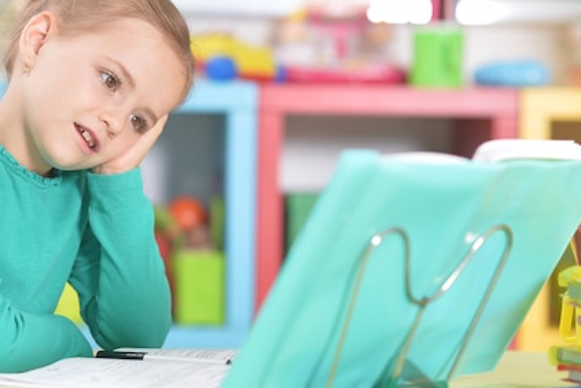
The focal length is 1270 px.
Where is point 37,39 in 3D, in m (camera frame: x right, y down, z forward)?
(-0.26, -0.16, 1.29)

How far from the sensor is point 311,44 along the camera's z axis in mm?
3162

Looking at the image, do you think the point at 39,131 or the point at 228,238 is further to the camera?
the point at 228,238

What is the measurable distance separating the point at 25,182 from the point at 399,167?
0.57m

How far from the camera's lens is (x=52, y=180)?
4.29 ft

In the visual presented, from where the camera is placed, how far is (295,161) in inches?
132

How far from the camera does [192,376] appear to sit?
3.28ft

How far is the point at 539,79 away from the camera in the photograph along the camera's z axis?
2968mm

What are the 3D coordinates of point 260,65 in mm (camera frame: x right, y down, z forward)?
(-71, -300, 2951)

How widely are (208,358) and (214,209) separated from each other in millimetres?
1903

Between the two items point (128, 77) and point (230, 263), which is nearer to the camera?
point (128, 77)

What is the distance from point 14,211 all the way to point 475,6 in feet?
7.21

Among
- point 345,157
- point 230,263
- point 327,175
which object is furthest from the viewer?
point 327,175

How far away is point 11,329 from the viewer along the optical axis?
1.10 meters

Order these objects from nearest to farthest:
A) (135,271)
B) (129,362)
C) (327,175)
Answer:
(129,362) < (135,271) < (327,175)

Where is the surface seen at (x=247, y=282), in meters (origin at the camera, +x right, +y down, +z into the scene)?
(-0.10, 0.20, 2.89)

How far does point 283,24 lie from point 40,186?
198cm

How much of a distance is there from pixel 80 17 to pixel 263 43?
6.56ft

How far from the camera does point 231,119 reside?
286cm

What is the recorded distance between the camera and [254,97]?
112 inches

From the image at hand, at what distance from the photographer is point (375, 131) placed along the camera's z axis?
132 inches

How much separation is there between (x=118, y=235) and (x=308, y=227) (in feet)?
1.92

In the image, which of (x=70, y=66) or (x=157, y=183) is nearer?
(x=70, y=66)
